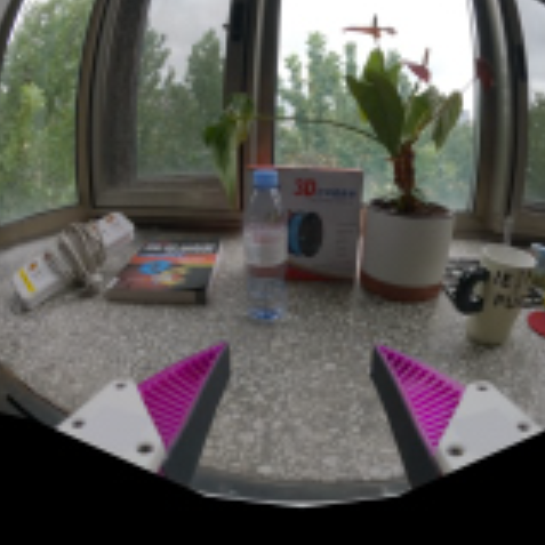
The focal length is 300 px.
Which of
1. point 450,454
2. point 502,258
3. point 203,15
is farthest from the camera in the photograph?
point 203,15

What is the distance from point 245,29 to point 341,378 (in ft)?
2.58

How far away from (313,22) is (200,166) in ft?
1.79

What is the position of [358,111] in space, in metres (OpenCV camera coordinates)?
(0.236, -0.449, 0.731)

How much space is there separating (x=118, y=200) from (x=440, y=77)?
3.480ft

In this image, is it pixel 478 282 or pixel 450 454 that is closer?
pixel 450 454

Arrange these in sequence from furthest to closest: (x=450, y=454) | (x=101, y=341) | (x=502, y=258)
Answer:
(x=101, y=341) > (x=502, y=258) > (x=450, y=454)

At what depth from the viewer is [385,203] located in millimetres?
511

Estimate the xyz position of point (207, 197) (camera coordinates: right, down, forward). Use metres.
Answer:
(-0.185, -0.206, 0.807)

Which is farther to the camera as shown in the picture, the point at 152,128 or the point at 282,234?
the point at 152,128

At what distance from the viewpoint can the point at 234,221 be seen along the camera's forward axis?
0.83 meters

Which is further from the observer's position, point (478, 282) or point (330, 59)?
point (330, 59)

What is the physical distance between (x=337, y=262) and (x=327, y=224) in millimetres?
75

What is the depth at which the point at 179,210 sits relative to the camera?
81.9cm

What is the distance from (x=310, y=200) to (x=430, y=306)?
0.923 feet

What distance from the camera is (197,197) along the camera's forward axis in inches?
31.88

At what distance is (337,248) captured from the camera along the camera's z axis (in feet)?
1.76

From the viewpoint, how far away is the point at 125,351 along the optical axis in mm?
364

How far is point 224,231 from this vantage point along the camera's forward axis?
855 millimetres

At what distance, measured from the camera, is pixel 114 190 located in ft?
2.77

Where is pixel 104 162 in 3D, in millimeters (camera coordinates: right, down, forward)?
(-560, -334, 819)

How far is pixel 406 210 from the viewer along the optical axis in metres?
0.49

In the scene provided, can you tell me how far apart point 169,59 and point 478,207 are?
105.3cm
